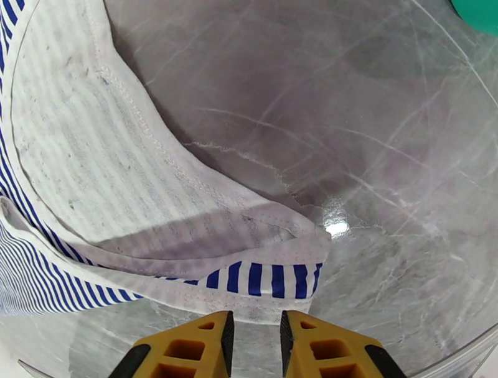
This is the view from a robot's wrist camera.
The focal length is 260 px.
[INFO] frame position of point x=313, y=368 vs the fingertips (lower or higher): lower
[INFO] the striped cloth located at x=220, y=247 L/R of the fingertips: left
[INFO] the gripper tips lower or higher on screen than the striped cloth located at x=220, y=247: lower
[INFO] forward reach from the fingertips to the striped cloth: 4.5 cm
